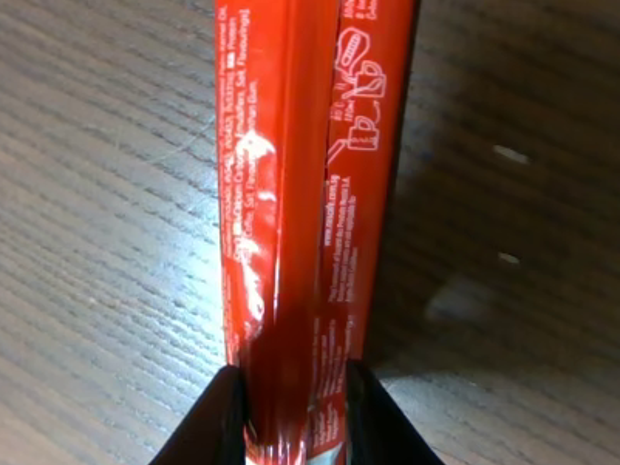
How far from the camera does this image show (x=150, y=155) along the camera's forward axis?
9.6 centimetres

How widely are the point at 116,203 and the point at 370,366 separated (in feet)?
0.202

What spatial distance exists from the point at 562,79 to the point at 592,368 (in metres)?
0.049

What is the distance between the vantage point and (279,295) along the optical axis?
0.081 meters

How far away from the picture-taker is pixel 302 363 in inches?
3.34

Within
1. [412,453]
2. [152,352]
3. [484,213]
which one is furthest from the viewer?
[152,352]

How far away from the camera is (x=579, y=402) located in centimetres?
9.1

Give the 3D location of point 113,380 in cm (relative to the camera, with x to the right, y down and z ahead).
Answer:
(-4.8, 3.7, 12.1)

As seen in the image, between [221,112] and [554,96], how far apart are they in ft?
0.162

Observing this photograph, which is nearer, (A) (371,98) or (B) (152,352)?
(A) (371,98)

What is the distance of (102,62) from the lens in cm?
9.2

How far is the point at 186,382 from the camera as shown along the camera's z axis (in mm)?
115

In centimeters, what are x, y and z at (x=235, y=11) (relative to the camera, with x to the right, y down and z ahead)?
(-1.1, -3.2, 7.0)

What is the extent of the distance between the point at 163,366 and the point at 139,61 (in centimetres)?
6.8

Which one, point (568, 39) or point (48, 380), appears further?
point (48, 380)

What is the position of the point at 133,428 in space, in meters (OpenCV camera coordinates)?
(-0.045, 0.050, 0.126)

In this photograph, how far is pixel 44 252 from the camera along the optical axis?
0.113 metres

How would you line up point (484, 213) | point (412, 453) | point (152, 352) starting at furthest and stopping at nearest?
point (152, 352)
point (484, 213)
point (412, 453)

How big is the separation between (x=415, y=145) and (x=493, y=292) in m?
0.029

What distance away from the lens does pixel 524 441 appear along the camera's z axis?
97 millimetres

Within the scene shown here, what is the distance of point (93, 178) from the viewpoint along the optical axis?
0.334ft

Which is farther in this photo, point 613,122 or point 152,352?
point 152,352
